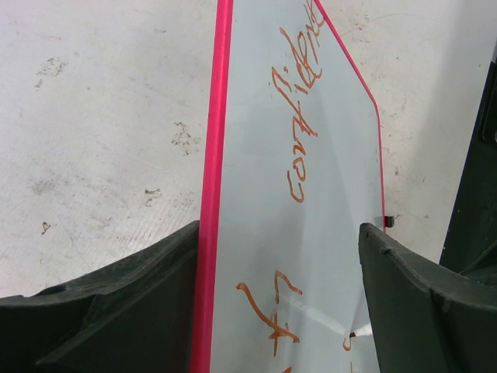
As seen in the photo, from the marker near (x=357, y=333) the gripper is off to the left.
The displacement taking the whiteboard near (x=293, y=188) to the marker near (x=357, y=333), expressed in the camera's left/right, up/down and forward/back, is 5.1cm to the right, 11.5cm down and 6.8cm forward.
